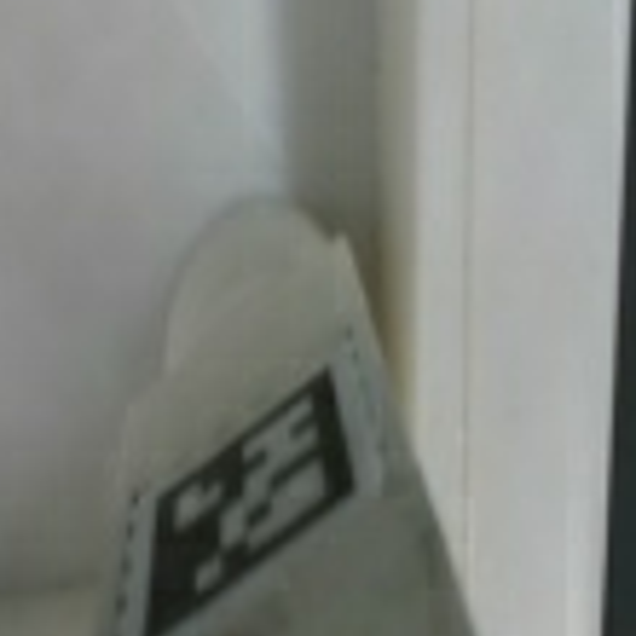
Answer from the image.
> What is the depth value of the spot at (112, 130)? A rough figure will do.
Roughly 14 cm
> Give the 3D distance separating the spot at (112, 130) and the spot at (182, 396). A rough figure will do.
Roughly 3 cm
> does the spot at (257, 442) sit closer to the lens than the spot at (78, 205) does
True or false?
True
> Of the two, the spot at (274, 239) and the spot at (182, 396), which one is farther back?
The spot at (274, 239)
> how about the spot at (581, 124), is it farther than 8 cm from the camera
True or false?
True
